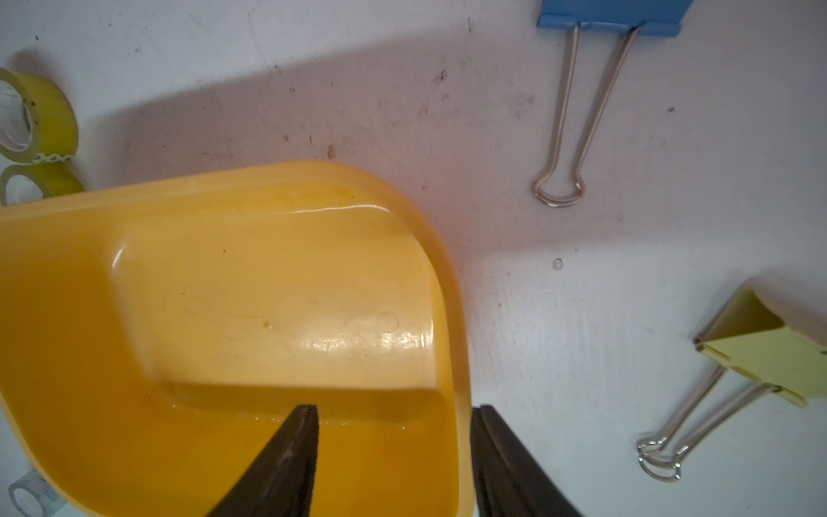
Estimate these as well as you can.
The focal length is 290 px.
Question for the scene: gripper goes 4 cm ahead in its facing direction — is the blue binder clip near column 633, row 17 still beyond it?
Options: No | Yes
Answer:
Yes
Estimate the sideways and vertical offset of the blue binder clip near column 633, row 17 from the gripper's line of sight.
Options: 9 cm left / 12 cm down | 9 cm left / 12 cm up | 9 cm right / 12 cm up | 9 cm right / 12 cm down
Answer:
9 cm right / 12 cm up
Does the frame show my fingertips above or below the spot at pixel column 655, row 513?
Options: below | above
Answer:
above
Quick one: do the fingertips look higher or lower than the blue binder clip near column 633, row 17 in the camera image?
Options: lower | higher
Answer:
lower
